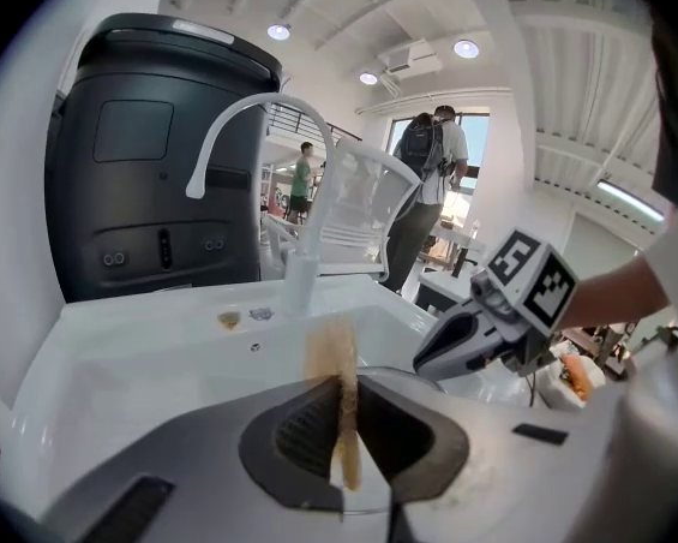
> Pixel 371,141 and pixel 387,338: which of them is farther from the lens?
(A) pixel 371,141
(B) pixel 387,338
A
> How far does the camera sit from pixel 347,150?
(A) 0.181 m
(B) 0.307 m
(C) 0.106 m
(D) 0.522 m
D
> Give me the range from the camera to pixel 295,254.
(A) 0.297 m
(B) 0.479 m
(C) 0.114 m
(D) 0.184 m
A
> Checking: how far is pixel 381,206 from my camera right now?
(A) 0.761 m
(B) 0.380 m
A
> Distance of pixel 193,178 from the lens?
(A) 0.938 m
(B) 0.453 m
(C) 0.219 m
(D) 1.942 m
C
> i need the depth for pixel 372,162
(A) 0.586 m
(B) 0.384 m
A
